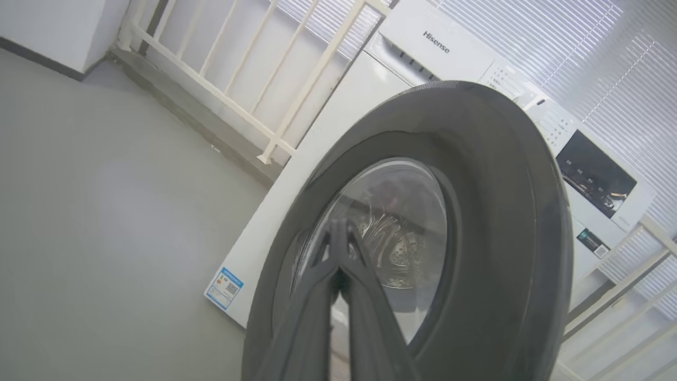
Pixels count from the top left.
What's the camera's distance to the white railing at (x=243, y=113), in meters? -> Around 1.578 meters.
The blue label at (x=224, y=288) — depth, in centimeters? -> Close to 67.9 centimeters.
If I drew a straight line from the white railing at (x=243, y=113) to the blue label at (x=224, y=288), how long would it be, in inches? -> About 48.3 inches.
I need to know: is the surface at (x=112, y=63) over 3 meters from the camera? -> No.
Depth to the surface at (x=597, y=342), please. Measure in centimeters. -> About 146.7 centimeters from the camera.
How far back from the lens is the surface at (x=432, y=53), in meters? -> 0.477 meters, roughly.
